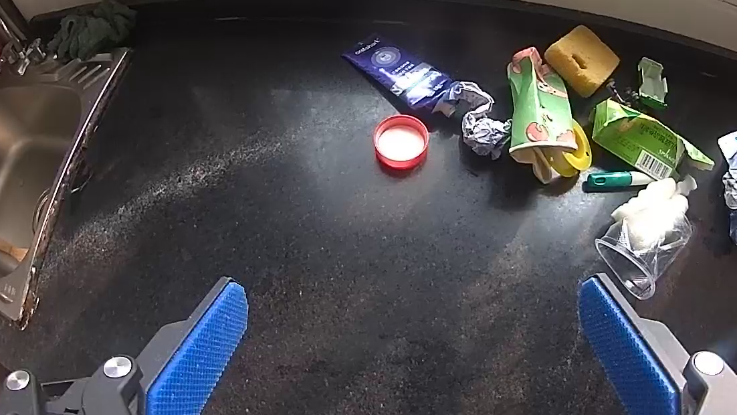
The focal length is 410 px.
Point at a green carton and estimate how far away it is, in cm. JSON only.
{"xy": [628, 132], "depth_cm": 36.8}
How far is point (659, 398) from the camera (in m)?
0.062
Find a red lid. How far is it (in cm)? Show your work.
Position in the image: (401, 138)
Edges: (373, 141), (427, 141)
Size in the image = 427 - 373 = 54 px
True size ≈ 5.3 cm
Depth = focal length * true size / size in the image = 410 * 5.3 / 54 = 40.2 cm
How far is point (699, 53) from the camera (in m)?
0.441
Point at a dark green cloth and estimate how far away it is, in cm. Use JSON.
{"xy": [81, 36], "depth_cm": 43.5}
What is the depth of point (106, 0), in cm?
46.3
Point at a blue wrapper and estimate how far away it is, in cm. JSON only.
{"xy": [405, 75], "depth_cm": 42.1}
